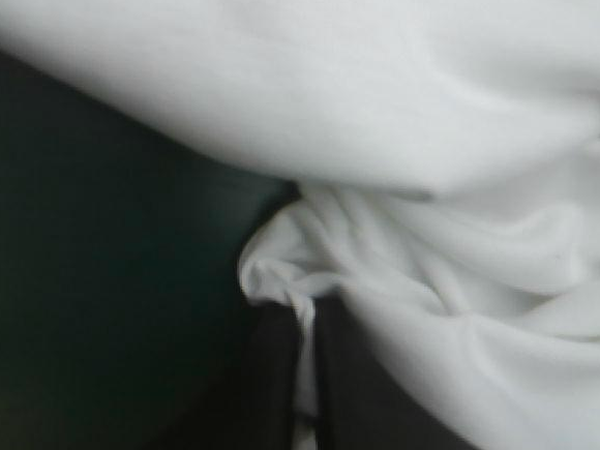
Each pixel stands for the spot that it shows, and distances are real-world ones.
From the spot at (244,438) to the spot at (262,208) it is 5.5 cm.
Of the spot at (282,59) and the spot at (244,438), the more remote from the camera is the spot at (282,59).
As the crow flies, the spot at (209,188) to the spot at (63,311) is 3.8 cm.
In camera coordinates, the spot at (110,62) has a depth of 9.6 cm.
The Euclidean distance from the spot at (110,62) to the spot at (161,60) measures 0.9 cm.
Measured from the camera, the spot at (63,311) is 10.6 cm away.
